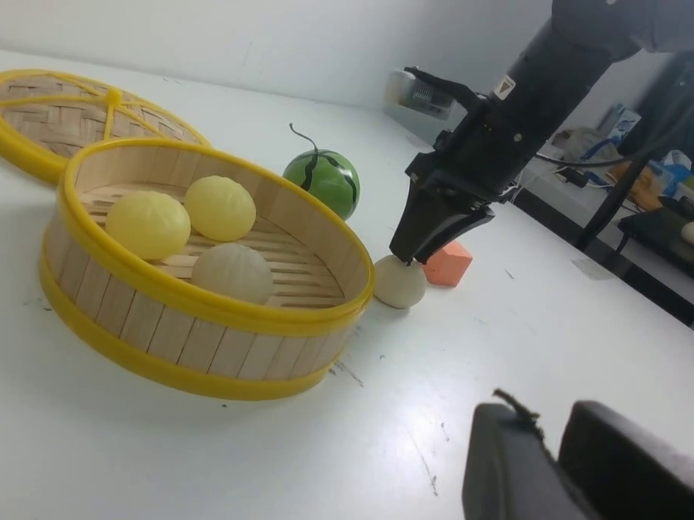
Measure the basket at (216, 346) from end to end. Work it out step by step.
True size ≈ 19.8 cm
Edge pixels: (55, 212), (350, 332)
Size in pixels = √((350 − 55)² + (332 − 212)²) = 318 px
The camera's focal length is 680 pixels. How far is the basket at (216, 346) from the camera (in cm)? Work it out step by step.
Distance = focal length × true size ÷ size in pixels = 680 × 19.8 ÷ 318 = 42.3 cm
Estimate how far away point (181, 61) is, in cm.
89.7
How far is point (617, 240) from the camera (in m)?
1.218
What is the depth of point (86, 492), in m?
0.325
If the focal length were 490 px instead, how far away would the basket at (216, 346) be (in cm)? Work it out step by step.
Distance = focal length × true size ÷ size in pixels = 490 × 19.8 ÷ 318 = 30.5 cm
